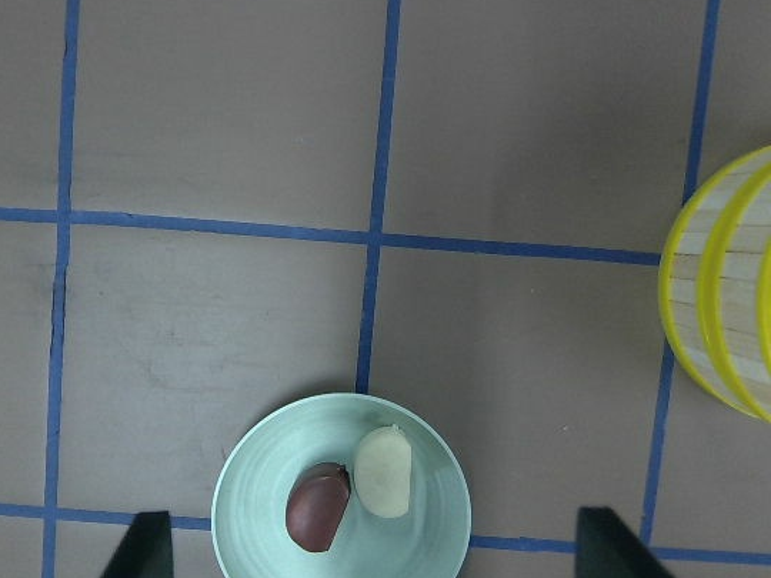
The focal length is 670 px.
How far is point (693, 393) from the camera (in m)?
0.535
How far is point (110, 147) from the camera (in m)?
0.505
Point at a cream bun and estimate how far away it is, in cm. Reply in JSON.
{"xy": [386, 471], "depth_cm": 50.6}
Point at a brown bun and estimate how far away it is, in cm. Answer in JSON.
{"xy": [319, 508], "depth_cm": 49.1}
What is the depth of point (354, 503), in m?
0.541
